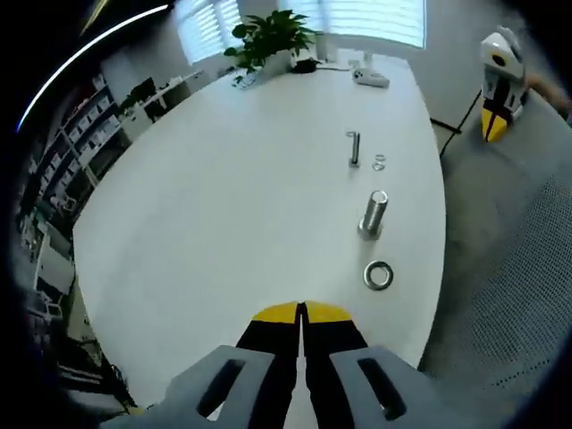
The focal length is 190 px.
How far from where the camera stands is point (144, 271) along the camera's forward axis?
236 mm

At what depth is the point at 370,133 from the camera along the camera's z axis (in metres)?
0.346

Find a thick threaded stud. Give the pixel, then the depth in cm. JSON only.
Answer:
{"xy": [373, 213], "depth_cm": 18.5}

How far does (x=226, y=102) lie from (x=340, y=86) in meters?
0.421

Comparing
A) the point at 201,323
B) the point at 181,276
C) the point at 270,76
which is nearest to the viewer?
the point at 201,323

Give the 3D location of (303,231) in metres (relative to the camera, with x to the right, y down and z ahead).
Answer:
(0.007, 0.019, 0.243)

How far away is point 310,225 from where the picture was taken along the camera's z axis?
0.809 ft

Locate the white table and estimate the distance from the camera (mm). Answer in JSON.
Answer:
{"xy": [223, 178], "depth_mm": 322}

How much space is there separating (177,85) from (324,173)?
11.862 ft

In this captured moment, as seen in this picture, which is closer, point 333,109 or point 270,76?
point 333,109

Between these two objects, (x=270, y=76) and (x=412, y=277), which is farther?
(x=270, y=76)

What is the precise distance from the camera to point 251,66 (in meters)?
0.602

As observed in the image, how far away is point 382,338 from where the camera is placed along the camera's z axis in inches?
6.23

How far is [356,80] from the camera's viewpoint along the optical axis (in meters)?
0.526

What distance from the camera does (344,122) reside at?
37.7 cm

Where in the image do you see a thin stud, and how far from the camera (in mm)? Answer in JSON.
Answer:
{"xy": [354, 147], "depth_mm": 267}

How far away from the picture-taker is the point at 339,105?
0.435 meters

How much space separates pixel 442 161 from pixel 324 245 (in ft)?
1.038

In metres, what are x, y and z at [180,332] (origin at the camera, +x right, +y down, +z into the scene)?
(-0.158, 0.154, 0.181)

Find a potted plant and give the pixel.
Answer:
(268,31)

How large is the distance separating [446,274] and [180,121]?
35.83 inches
